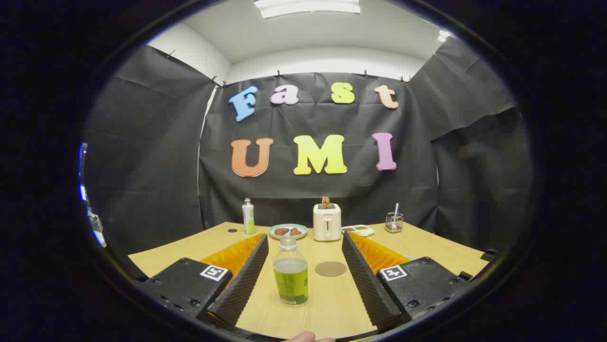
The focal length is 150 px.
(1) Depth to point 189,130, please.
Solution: 768 millimetres
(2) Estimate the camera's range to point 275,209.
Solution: 896 millimetres
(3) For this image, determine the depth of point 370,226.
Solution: 758 millimetres
